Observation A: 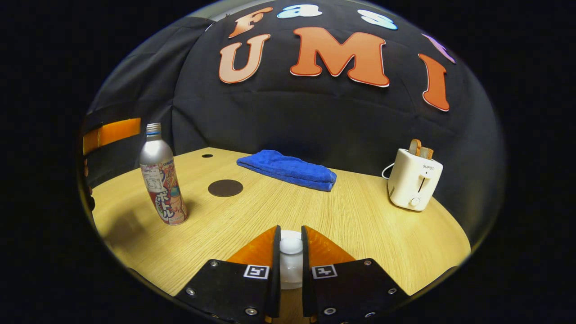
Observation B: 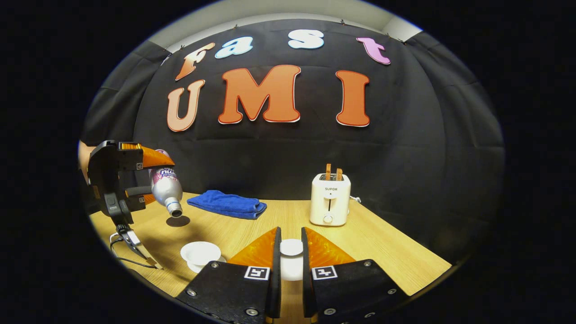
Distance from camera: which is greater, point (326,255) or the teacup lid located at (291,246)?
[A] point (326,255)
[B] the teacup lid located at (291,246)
B

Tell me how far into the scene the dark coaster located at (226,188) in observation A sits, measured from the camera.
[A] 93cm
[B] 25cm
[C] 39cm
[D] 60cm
C

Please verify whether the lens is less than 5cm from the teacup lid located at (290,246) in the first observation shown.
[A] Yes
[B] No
B

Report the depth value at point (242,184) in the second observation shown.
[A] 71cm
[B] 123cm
A

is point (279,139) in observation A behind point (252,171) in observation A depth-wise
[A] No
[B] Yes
B

